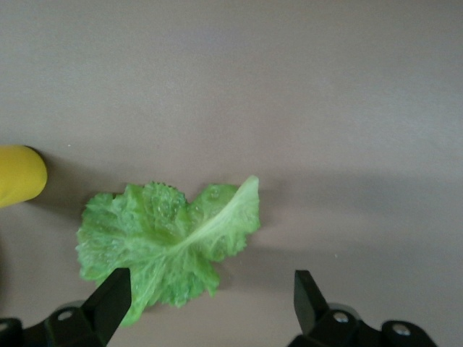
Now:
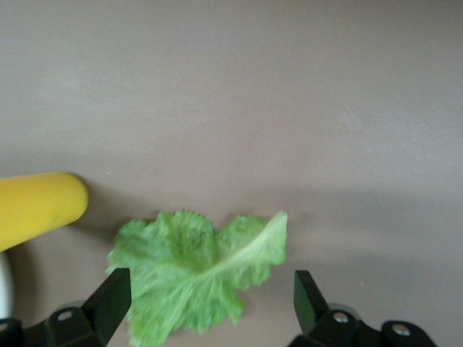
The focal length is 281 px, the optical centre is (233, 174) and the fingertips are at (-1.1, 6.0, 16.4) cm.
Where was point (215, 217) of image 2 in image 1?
[187, 188]
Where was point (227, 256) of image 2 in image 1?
[200, 226]
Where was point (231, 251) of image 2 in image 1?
[204, 221]
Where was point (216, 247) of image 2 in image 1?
[189, 218]
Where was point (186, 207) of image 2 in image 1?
[155, 178]
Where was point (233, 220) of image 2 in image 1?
[205, 190]
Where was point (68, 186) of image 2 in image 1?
[21, 160]
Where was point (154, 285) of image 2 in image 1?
[126, 260]
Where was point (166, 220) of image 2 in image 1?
[135, 192]
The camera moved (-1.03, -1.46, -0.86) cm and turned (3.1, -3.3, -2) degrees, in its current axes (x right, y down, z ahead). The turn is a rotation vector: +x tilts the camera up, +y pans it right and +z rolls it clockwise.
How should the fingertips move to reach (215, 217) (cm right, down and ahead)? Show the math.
Same point in image 1: (187, 188)
Lens distortion: small
Without the rotation = (187, 188) rotated by (-3.1, 3.3, 2) degrees = (203, 202)
Shift in y = 202 - 217 = -15 px
Pixels from centre = 202 - 174 = 28 px
Depth = (focal length · move down - pixels from centre · move ahead) / shift = (281 · (-1.46) - 28 · (-0.86)) / (-15) = (-410.26 - (-24.08)) / (-15) = -386.18 / (-15) = 25.7 cm
Right of the camera = (x - centre x) · depth / focal length = (215 - 233) · 25.7 / 281 = -1.6 cm
Down from the camera = (y - centre y) · depth / focal length = (217 - 174) · 25.7 / 281 = 3.9 cm
Offset = (right, down, depth) - fingertips = (-1.6, 3.9, 25.7) - (-1.1, 6.0, 16.4) = (-0.5, -2.1, 9.3) cm
If I closed now, would that point be between the fingertips? no
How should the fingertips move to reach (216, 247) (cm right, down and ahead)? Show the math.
Same point in image 1: (189, 218)
Lens distortion: small
Without the rotation = (189, 218) rotated by (-3.1, 3.3, 2) degrees = (203, 232)
Shift in y = 232 - 247 = -15 px
Pixels from centre = 232 - 174 = 58 px
Depth = (focal length · move down - pixels from centre · move ahead) / shift = (281 · (-1.46) - 58 · (-0.86)) / (-15) = (-410.26 - (-49.88)) / (-15) = -360.38 / (-15) = 24.0 cm
Right of the camera = (x - centre x) · depth / focal length = (216 - 233) · 24.0 / 281 = -1.5 cm
Down from the camera = (y - centre y) · depth / focal length = (247 - 174) · 24.0 / 281 = 6.2 cm
Offset = (right, down, depth) - fingertips = (-1.5, 6.2, 24.0) - (-1.1, 6.0, 16.4) = (-0.4, 0.2, 7.6) cm
If I closed now, would that point be between the fingertips? no
